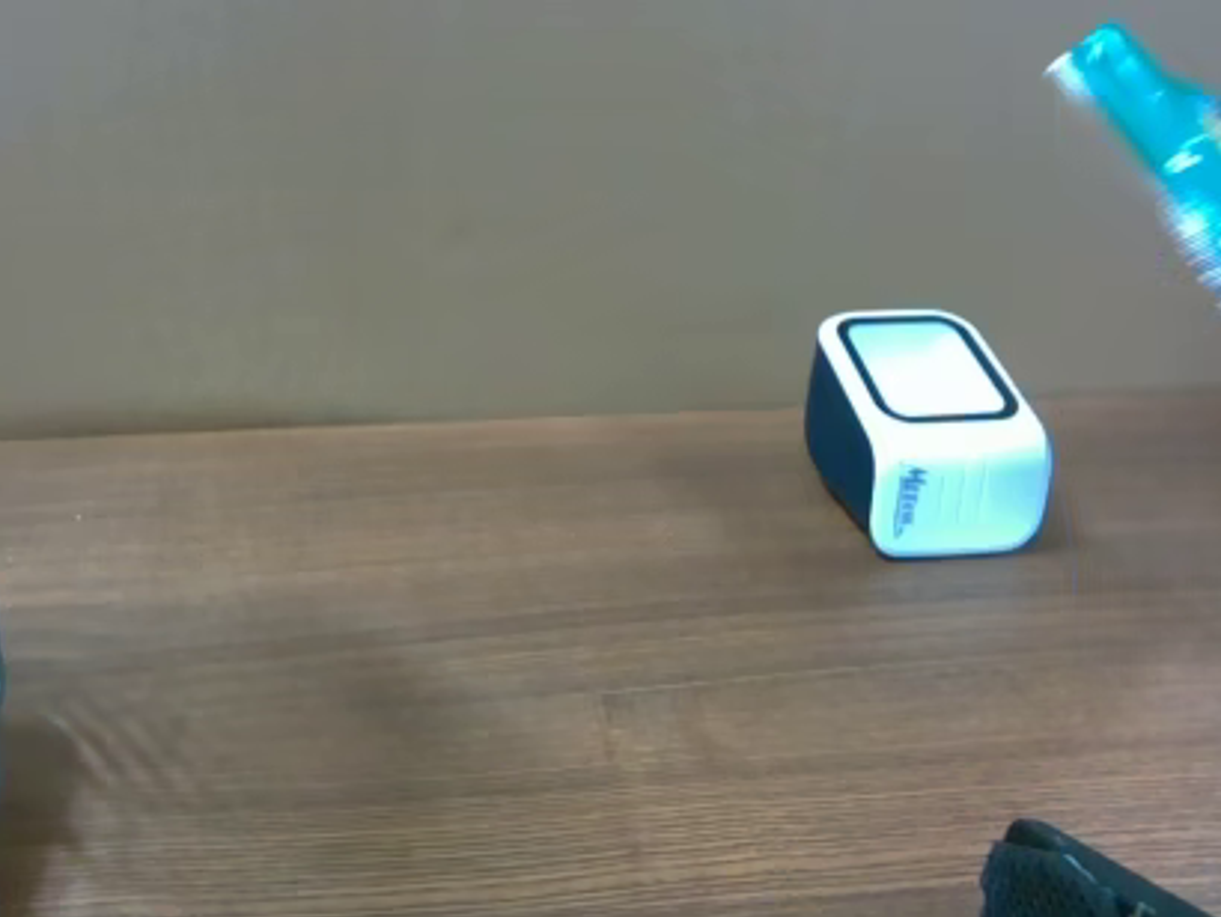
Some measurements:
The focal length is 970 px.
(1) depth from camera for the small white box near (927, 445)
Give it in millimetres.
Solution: That's 449 millimetres.
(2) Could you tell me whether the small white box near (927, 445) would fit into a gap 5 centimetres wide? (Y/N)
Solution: N
